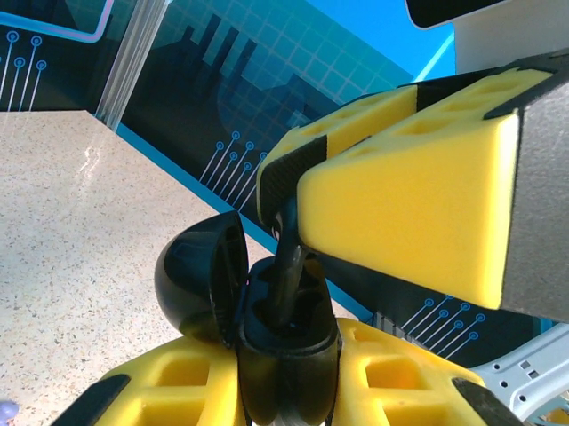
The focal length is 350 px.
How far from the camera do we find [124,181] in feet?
1.97

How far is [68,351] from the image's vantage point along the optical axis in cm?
33.3

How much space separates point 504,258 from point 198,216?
2.013ft

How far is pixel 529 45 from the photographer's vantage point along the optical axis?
10.4 centimetres

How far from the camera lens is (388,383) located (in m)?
0.07

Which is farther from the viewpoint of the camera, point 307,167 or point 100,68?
point 100,68

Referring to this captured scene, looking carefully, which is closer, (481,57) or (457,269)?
(457,269)

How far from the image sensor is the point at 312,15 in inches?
24.02

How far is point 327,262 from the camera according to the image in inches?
28.87

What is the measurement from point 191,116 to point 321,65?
29.1 cm

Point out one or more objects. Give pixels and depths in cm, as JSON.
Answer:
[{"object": "tiny black earbud", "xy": [286, 253], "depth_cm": 7.0}]

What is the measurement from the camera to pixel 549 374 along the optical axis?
0.34m

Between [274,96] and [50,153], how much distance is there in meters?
0.40

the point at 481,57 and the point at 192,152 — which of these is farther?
the point at 192,152

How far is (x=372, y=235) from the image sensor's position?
0.06 m

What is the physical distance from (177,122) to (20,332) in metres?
0.52

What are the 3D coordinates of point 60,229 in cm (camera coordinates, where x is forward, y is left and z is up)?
(44.2, 28.8, -2.2)

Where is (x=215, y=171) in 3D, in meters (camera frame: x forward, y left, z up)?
(0.752, 0.149, 0.089)
